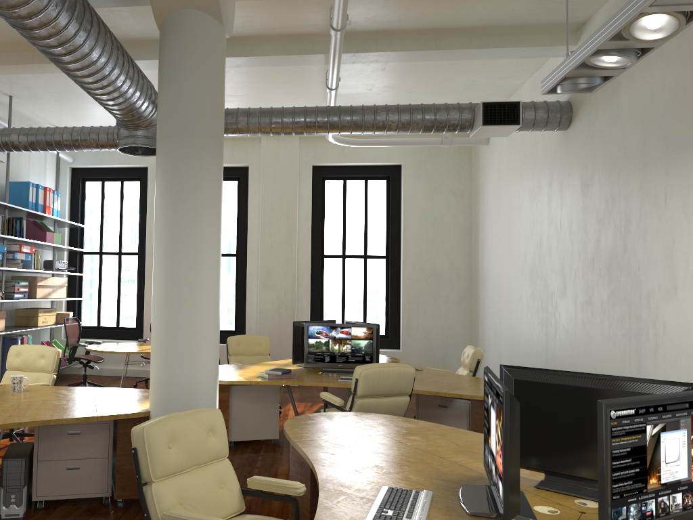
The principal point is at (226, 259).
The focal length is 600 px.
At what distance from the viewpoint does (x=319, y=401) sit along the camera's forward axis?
905cm

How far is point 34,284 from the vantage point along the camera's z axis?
948 centimetres

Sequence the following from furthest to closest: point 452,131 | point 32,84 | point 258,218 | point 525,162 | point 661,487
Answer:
1. point 258,218
2. point 32,84
3. point 525,162
4. point 452,131
5. point 661,487

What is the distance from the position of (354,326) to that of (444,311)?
434 centimetres

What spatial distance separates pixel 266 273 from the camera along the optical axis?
35.0 feet

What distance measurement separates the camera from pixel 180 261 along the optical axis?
434cm

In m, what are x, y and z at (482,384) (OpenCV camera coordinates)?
(2.60, 1.27, 6.09)

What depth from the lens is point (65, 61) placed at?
4495mm

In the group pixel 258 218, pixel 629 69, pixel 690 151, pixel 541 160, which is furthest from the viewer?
pixel 258 218

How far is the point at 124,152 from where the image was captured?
6.64 meters

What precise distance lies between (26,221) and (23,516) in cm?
640

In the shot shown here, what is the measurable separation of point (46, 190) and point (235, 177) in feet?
11.5

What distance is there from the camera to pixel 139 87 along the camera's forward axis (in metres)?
5.58

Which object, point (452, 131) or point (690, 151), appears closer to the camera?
point (690, 151)

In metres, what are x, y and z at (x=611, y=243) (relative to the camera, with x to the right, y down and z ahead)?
(3.54, -0.15, 5.52)

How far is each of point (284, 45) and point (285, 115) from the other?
77 cm

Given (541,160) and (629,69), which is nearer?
(629,69)

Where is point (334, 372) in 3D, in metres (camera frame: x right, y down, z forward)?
(1.20, 1.25, 6.66)

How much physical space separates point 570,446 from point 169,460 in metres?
1.89

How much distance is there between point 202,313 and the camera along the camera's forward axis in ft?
14.3

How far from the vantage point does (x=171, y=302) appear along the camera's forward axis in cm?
434

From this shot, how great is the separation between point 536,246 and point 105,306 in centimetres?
1216

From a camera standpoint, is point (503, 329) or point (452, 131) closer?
point (452, 131)
